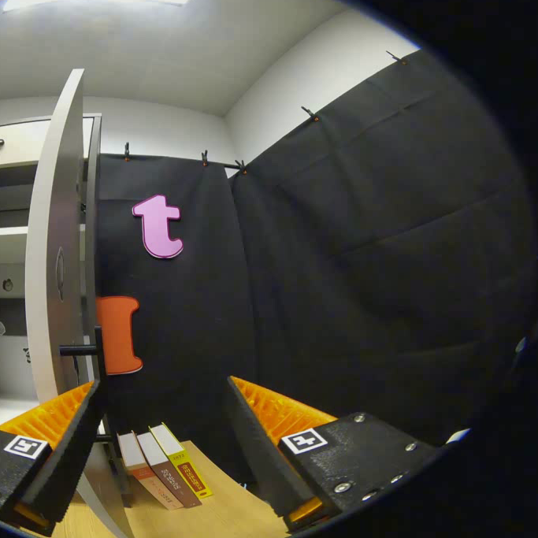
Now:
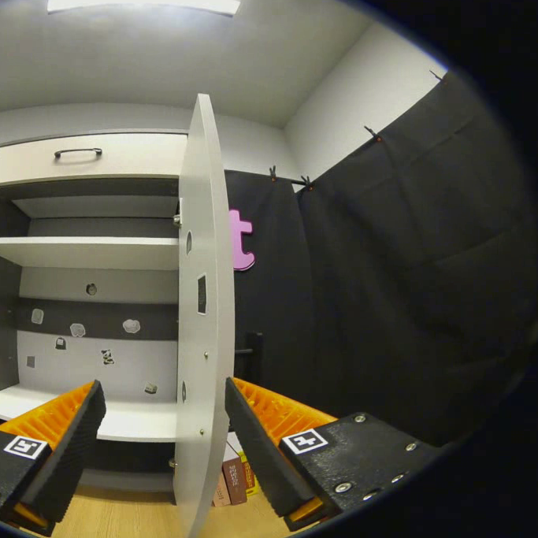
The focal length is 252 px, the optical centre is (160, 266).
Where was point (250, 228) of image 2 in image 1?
[177, 213]
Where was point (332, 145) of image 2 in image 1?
[272, 129]
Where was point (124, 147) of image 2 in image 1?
[25, 136]
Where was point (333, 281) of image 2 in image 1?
[269, 266]
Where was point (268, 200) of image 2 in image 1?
[198, 185]
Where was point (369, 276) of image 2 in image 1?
[308, 259]
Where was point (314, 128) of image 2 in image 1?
[255, 113]
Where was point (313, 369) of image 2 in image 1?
[257, 359]
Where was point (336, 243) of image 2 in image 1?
[271, 226]
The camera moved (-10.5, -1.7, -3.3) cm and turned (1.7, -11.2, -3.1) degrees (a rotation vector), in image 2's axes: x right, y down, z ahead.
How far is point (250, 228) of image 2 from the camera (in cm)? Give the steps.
Match in image 1: (177, 213)
Lens distortion: too large to triangulate
Estimated depth ≈ 97.0 cm
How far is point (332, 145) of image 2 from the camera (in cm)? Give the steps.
Match in image 1: (272, 129)
Lens distortion: too large to triangulate
Estimated depth ≈ 111.7 cm
